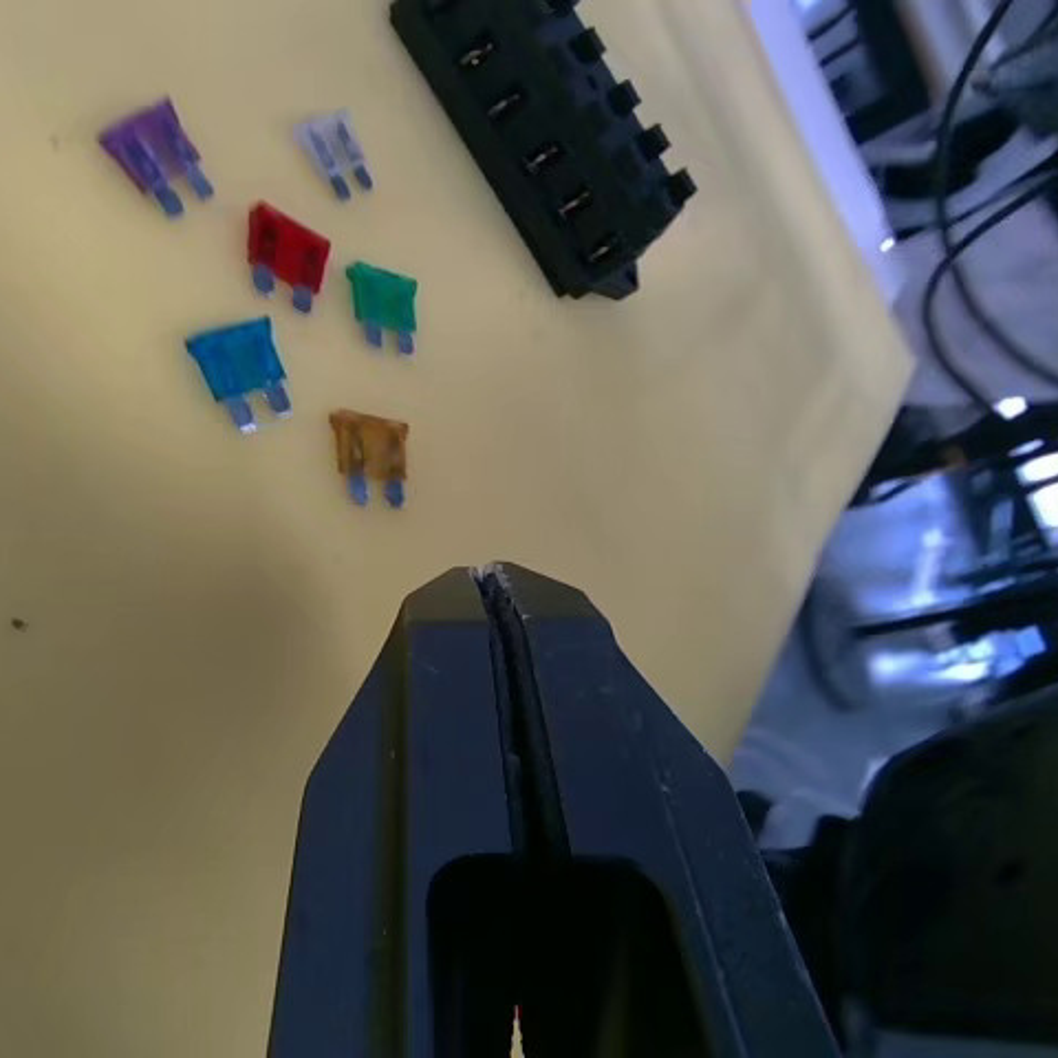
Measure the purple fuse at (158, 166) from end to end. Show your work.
Actual span ~ 2.0 cm
Endpoints: (132, 115), (182, 211)
Span in the image = sqrt((182 - 132)**2 + (211 - 115)**2) = 108 px
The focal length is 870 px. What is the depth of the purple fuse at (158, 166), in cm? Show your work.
Distance from the camera = focal length * actual span / span in the image = 870 * 2.0 / 108 = 16.1 cm
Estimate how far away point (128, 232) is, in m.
0.160
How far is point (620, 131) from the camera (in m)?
0.249
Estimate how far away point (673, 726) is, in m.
0.069
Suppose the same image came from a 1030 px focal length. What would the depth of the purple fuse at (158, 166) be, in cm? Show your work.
Distance from the camera = focal length * actual span / span in the image = 1030 * 2.0 / 108 = 19.1 cm
